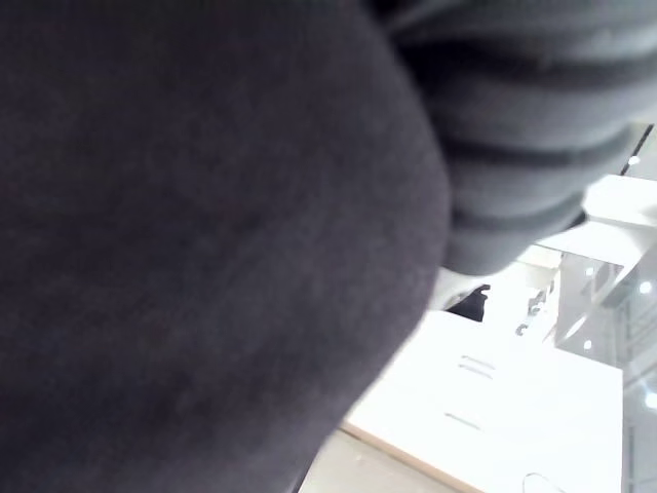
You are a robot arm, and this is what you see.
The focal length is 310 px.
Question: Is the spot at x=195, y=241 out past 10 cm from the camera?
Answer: no

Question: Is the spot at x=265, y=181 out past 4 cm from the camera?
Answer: yes

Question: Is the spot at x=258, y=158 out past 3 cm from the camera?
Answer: yes

